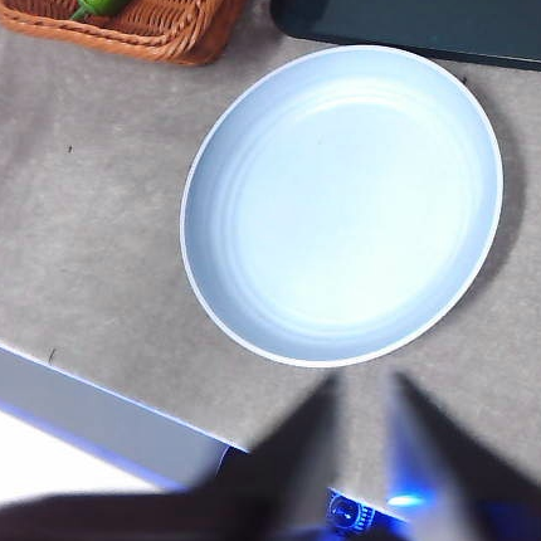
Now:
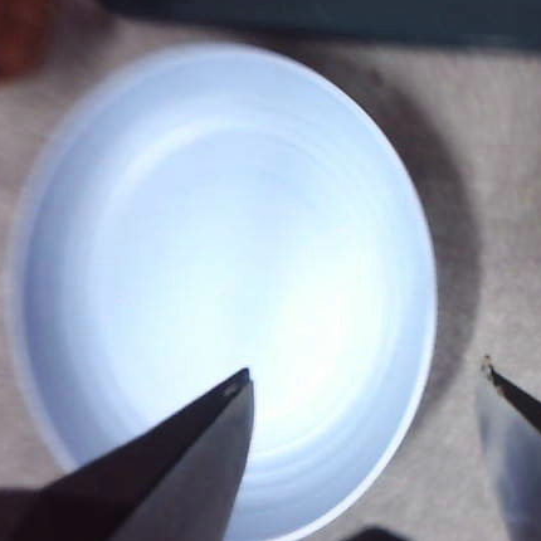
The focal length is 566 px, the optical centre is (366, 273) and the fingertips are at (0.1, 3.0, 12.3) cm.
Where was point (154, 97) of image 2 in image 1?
[314, 76]
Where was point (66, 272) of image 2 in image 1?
[221, 190]
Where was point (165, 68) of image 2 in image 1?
[326, 53]
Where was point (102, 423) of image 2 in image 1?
[229, 291]
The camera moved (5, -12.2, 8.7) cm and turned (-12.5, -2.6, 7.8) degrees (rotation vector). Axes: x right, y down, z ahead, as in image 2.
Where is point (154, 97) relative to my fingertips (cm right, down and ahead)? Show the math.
Same point in image 1: (314, 76)
Lens distortion: small
Corrected for the turn = (314, 76) rotated by (12.5, 2.6, -7.8) degrees = (298, -66)
Disparity in y = -66 - 97 = -163 px
Pixels from centre = -66 - 273 = -339 px
Depth = (focal length * move down - pixels from centre * move ahead) / disparity = (566 * (-12.2) - (-339) * 8.7) / (-163) = (-6905.2 - (-2949.3)) / (-163) = -3955.9 / (-163) = 24.3 cm
Right of the camera = (x - centre x) * depth / focal length = (154 - 366) * 24.3 / 566 = -9.1 cm
Down from the camera = (y - centre y) * depth / focal length = (97 - 273) * 24.3 / 566 = -7.6 cm
From the fingertips = (right, down, depth) - fingertips = (-9.1, -7.6, 24.3) - (0.1, 3.0, 12.3) = (-9.2, -10.6, 12.0) cm
Would closing now pinch that exact spot? no
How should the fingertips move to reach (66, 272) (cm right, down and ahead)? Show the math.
Same point in image 1: (221, 190)
Lens distortion: small
Corrected for the turn = (221, 190) rotated by (12.5, 2.6, -7.8) degrees = (222, 80)
Disparity in y = 80 - 272 = -192 px
Pixels from centre = 80 - 273 = -193 px
Depth = (focal length * move down - pixels from centre * move ahead) / disparity = (566 * (-12.2) - (-193) * 8.7) / (-192) = (-6905.2 - (-1679.1)) / (-192) = -5226.1 / (-192) = 27.2 cm
Right of the camera = (x - centre x) * depth / focal length = (66 - 366) * 27.2 / 566 = -14.4 cm
Down from the camera = (y - centre y) * depth / focal length = (272 - 273) * 27.2 / 566 = 0.0 cm
From the fingertips = (right, down, depth) - fingertips = (-14.4, 0.0, 27.2) - (0.1, 3.0, 12.3) = (-14.5, -3.0, 14.9) cm
Would closing now pinch that exact spot? no
